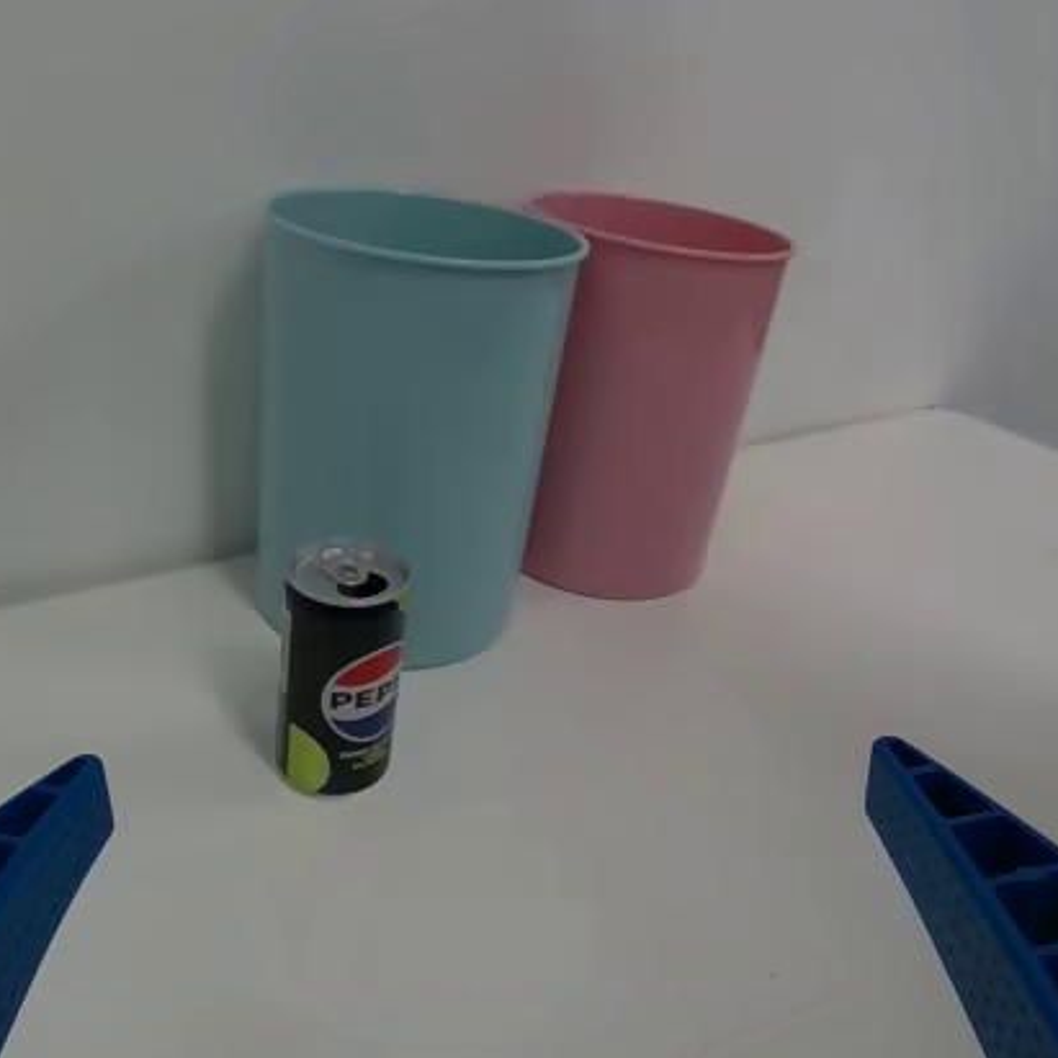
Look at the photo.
Check whether the width of the can seen at (346, 621) is under 3 inches.
a: Yes
b: No
a
From end to end, how long is the can seen at (346, 621)?
a: 2.2 inches
b: 4.3 inches
b
The can seen at (346, 621) is how far from the camera?
a: 15.9 inches
b: 23.0 inches
c: 33.4 inches
d: 11.0 inches
a
